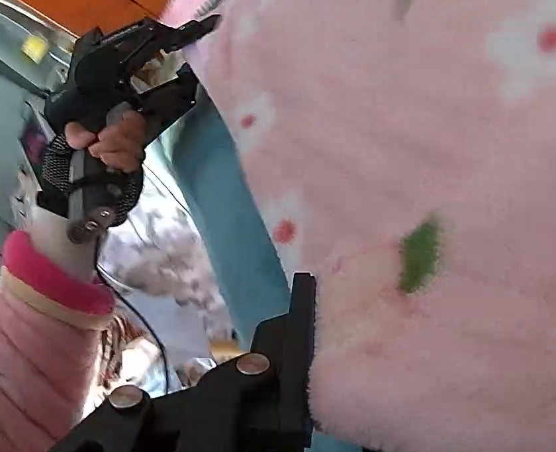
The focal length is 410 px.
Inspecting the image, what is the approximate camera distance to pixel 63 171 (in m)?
0.303

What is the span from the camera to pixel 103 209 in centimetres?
29.4

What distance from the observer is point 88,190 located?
291 millimetres

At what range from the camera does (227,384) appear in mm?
82

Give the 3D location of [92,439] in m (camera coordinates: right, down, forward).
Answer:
(-0.038, 0.043, 0.067)

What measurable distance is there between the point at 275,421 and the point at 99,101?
320 mm

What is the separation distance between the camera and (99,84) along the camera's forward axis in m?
0.310

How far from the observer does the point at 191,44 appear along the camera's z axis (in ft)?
1.129

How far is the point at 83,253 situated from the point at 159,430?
0.932ft

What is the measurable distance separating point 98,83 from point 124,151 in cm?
7.3

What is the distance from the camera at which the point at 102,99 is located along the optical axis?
31.7 cm

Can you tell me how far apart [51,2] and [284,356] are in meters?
0.938

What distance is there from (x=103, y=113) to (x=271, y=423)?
31.4cm

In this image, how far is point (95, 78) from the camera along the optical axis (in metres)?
0.307

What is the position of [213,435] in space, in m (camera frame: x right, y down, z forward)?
(-0.013, 0.039, 0.068)

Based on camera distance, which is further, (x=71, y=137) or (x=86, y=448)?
(x=71, y=137)

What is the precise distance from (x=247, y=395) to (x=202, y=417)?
12 mm

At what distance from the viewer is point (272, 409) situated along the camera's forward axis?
7.9 cm

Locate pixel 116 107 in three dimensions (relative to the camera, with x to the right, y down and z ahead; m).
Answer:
(-0.142, -0.097, 0.320)
